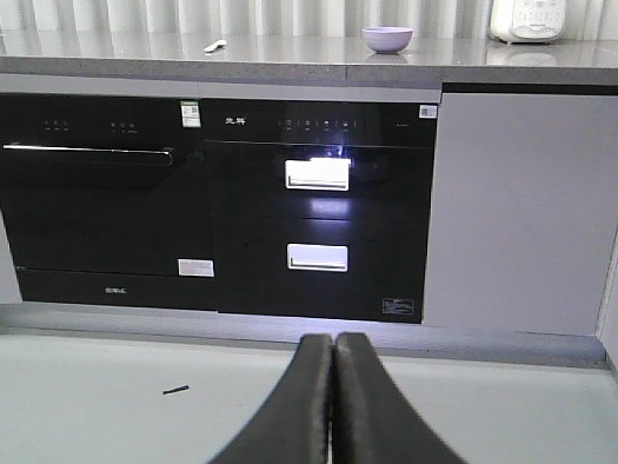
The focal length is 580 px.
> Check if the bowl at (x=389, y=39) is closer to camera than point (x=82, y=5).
yes
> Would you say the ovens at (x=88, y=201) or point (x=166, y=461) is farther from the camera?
ovens at (x=88, y=201)
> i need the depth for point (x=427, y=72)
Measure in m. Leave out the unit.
1.3
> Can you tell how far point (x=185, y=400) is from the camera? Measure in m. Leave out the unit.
1.5
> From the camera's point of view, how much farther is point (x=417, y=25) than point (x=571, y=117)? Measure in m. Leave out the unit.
0.6
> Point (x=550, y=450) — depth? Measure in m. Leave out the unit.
1.3
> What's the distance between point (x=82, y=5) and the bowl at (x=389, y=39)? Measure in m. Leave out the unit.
1.2
